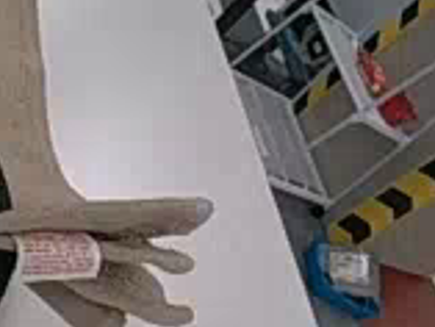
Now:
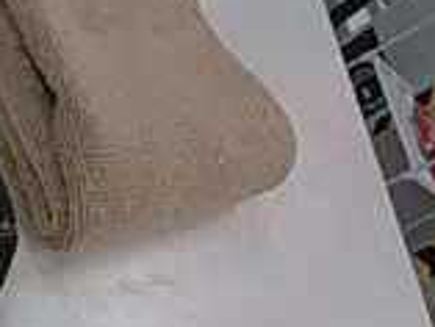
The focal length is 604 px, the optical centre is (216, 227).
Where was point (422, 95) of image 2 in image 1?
[370, 41]
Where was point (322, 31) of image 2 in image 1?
out of view
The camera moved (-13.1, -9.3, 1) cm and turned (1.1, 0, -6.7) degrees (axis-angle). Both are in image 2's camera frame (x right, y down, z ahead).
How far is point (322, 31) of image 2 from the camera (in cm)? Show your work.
Match in image 1: out of view, so can't triangulate
Depth ≈ 64.7 cm
